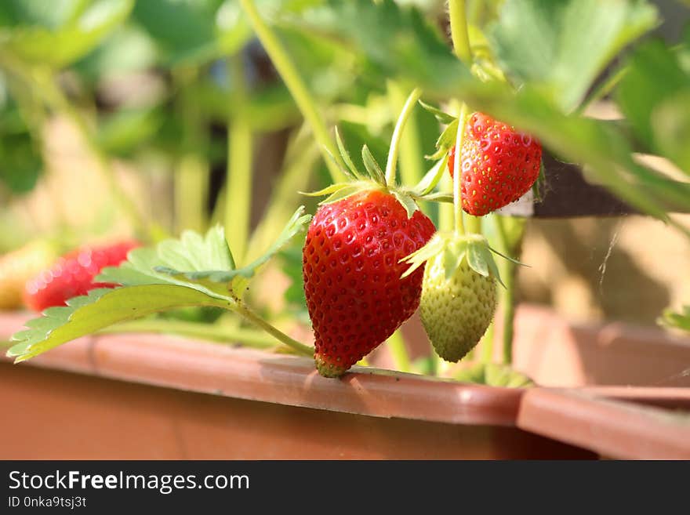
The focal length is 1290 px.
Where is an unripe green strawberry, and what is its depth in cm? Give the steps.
Pixel: (455, 292)
Endpoints: (454, 361), (455, 234)
Apparent size = √((455 − 454)² + (361 − 234)²) = 127 px
Real size ≈ 2.7 cm
Distance = focal length × real size / apparent size = 1290 × 2.7 / 127 = 27.4 cm
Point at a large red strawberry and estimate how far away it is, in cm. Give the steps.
Pixel: (361, 275)
Endpoints: (334, 375), (381, 190)
Apparent size = √((381 − 334)² + (375 − 190)²) = 191 px
Real size ≈ 4.2 cm
Distance = focal length × real size / apparent size = 1290 × 4.2 / 191 = 28.4 cm
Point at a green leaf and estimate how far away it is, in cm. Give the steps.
Pixel: (103, 314)
Endpoints: (13, 339), (228, 299)
Apparent size = √((228 − 13)² + (339 − 299)²) = 219 px
Real size ≈ 4.9 cm
Distance = focal length × real size / apparent size = 1290 × 4.9 / 219 = 28.9 cm
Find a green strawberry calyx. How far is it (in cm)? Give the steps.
Pixel: (379, 180)
Endpoints: (303, 193), (447, 196)
Apparent size = √((447 − 303)² + (196 − 193)²) = 144 px
Real size ≈ 3.2 cm
Distance = focal length × real size / apparent size = 1290 × 3.2 / 144 = 28.7 cm
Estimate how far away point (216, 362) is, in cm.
32.4
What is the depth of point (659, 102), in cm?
22.0
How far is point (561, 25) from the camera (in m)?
0.242
